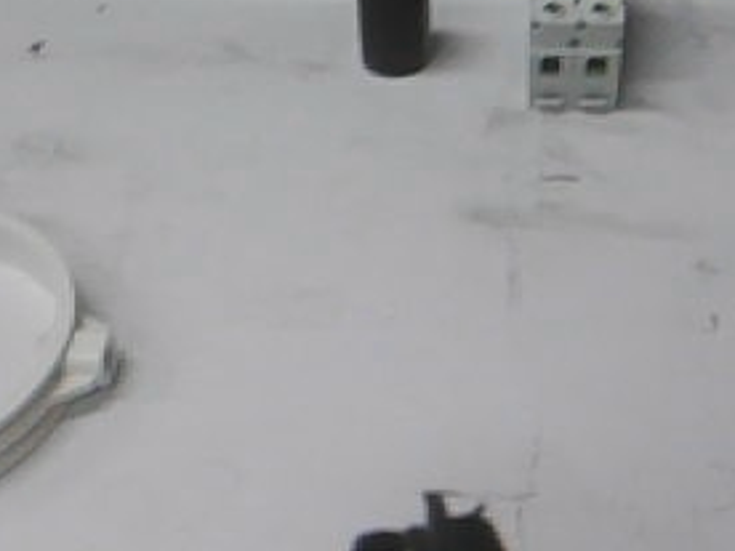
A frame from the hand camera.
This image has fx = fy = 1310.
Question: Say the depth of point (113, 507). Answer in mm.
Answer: approximately 401 millimetres

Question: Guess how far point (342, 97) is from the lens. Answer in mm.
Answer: approximately 539 millimetres

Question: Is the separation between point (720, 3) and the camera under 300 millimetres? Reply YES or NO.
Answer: NO

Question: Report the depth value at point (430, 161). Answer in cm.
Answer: approximately 50.8 centimetres

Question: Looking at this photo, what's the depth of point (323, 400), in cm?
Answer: approximately 42.5 centimetres

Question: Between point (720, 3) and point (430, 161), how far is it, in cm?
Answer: approximately 15.9 centimetres

